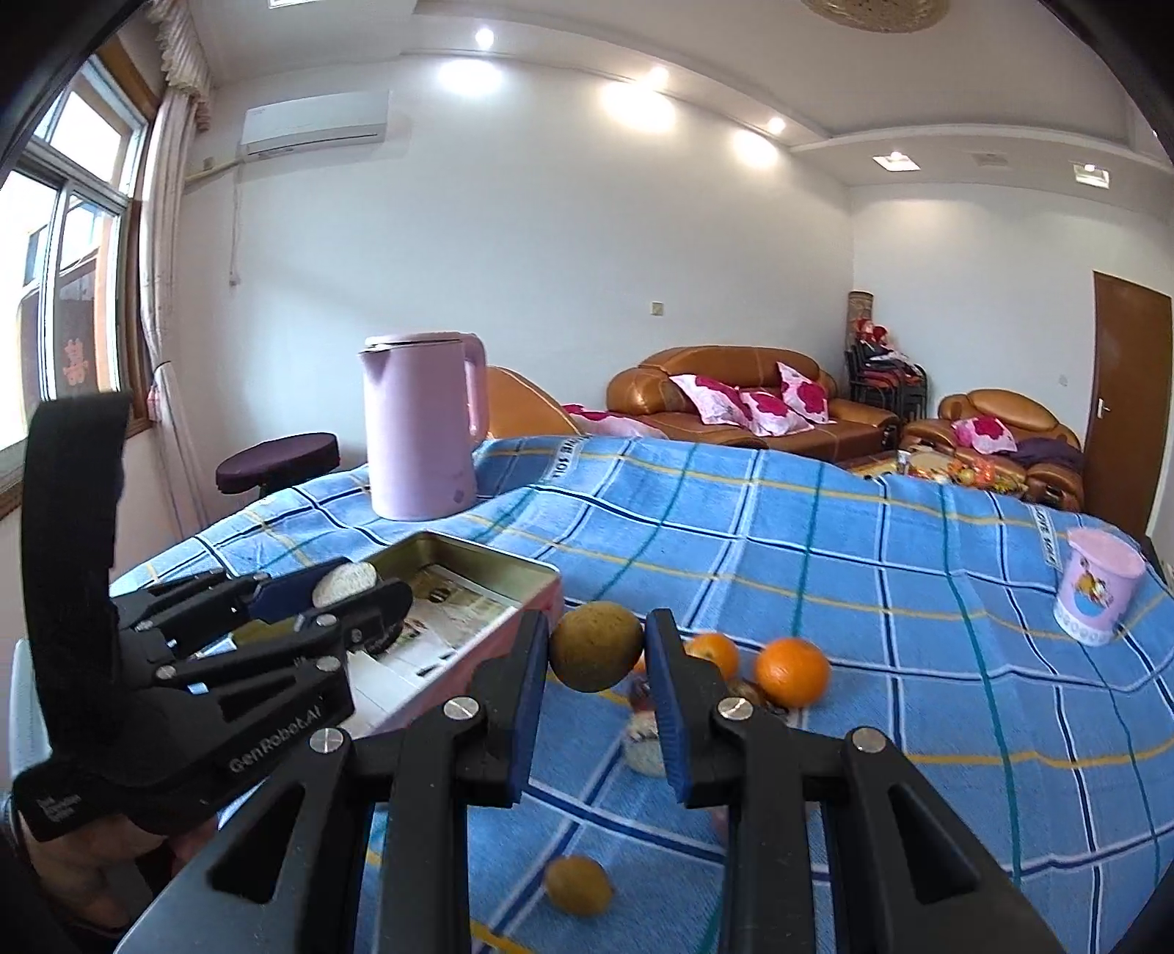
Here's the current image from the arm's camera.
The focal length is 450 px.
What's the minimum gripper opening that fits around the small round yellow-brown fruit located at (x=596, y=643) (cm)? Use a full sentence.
The breadth of the small round yellow-brown fruit located at (x=596, y=643) is about 2.3 centimeters.
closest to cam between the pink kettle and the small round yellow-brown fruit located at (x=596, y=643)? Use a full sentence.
Measured from the camera, the closer of the pink kettle and the small round yellow-brown fruit located at (x=596, y=643) is the small round yellow-brown fruit.
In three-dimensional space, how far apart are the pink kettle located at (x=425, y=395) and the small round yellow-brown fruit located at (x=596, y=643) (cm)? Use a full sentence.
The pink kettle located at (x=425, y=395) and the small round yellow-brown fruit located at (x=596, y=643) sit about 42.3 centimeters from each other.
